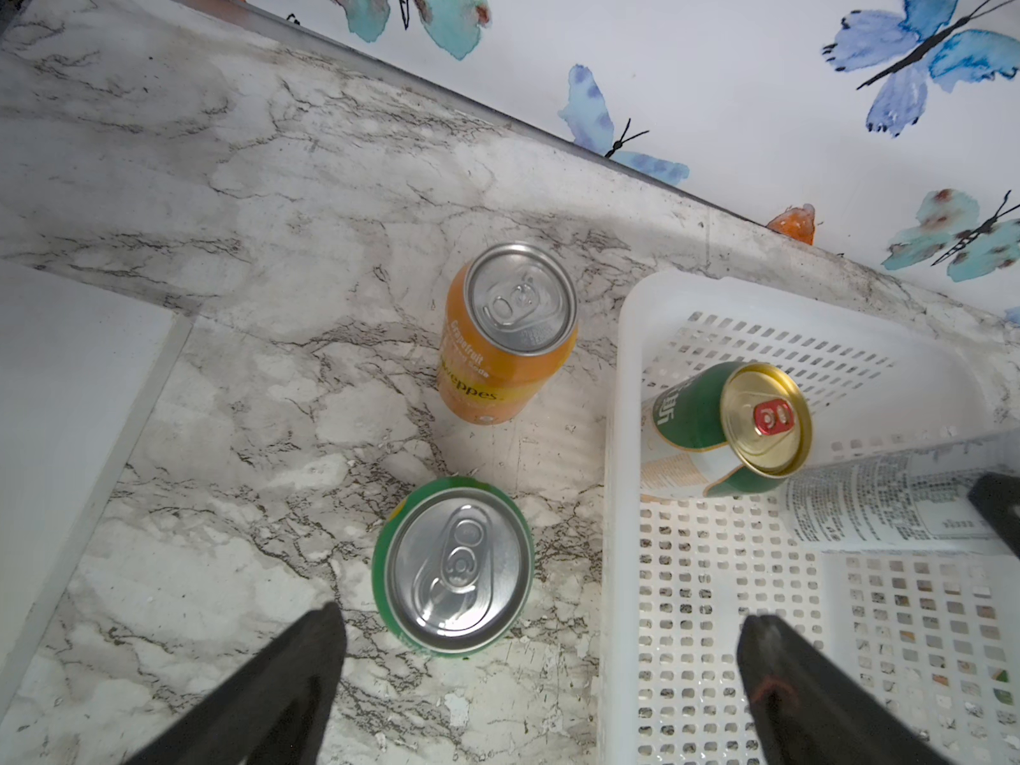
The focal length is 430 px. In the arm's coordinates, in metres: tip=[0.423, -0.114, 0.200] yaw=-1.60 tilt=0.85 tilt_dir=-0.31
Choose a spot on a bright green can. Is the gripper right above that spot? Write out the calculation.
Bright green can: at (452, 565)
Where the gripper would land: (483, 598)
Error right in the image ≈ -0.011 m
Error up in the image ≈ 0.011 m
Image right, in the arm's axes = (cos(yaw), sin(yaw)) = (cos(-1.60), sin(-1.60)) = (-0.029, -1.000)
Image up, in the arm's axes = (-sin(yaw), cos(yaw)) = (1.000, -0.029)
Move = error right × image right + error up × image up = -0.011 × (-0.029, -1.000) + 0.011 × (1.000, -0.029) = (0.011, 0.011) m
New position = tip + move = (0.423, -0.114) + (0.011, 0.011) = (0.434, -0.103) m
Length of the move = √(0.011² + 0.011²) = 0.016 m
Lined up (within 0.02 m)? 0.016 < 0.02, so yes
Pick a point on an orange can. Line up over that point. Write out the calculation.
Orange can: at (505, 331)
Where the gripper would land: (483, 598)
Error right in the image ≈ 0.005 m
Error up in the image ≈ 0.101 m
Image right, in the arm's axes = (cos(yaw), sin(yaw)) = (cos(-1.60), sin(-1.60)) = (-0.029, -1.000)
Image up, in the arm's axes = (-sin(yaw), cos(yaw)) = (1.000, -0.029)
Move = error right × image right + error up × image up = 0.005 × (-0.029, -1.000) + 0.101 × (1.000, -0.029) = (0.101, -0.008) m
New position = tip + move = (0.423, -0.114) + (0.101, -0.008) = (0.524, -0.122) m
Length of the move = √(0.101² + (-0.008)²) = 0.101 m
Lined up already (within 0.02 m)? 0.101 ≥ 0.02, so no
